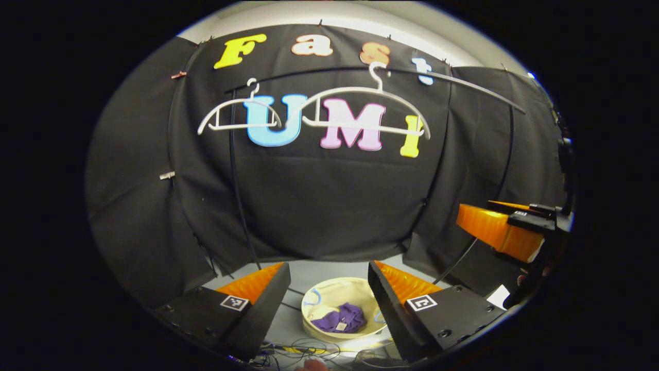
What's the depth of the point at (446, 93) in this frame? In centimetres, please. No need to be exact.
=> Approx. 81 cm
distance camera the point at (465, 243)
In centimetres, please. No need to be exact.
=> Approx. 88 cm
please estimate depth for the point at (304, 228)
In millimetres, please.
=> Approx. 1045 mm
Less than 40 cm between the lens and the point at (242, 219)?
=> Nope
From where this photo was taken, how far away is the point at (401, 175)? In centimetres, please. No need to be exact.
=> Approx. 104 cm
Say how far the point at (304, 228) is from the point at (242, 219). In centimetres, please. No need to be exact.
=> Approx. 46 cm
